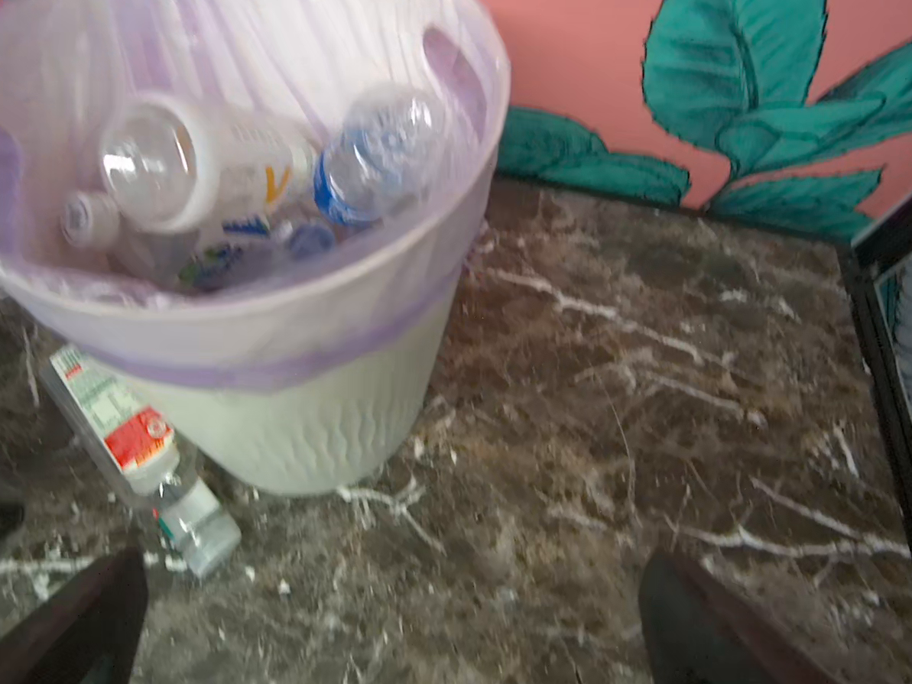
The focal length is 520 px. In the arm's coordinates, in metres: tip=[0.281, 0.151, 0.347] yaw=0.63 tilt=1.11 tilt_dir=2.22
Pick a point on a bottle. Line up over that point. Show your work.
Bottle: at (387, 157)
Going straight down, the gripper lands at: (395, 667)
Offset right in the picture ≈ -0.001 m
Offset up in the picture ≈ 0.270 m
Picture right, in the arm's axes = (cos(yaw), sin(yaw)) = (cos(0.63), sin(0.63)) = (0.808, 0.589)
Picture up, in the arm's axes = (-sin(yaw), cos(yaw)) = (-0.589, 0.808)
Move = offset right × picture right + offset up × picture up = -0.001 × (0.808, 0.589) + 0.270 × (-0.589, 0.808) = (-0.160, 0.218) m
Target = tip + move = (0.281, 0.151) + (-0.160, 0.218) = (0.121, 0.369) m
Distance to move = √((-0.160)² + 0.218²) = 0.270 m
Lined up before moving (within 0.02 m)? 0.270 ≥ 0.02, so no
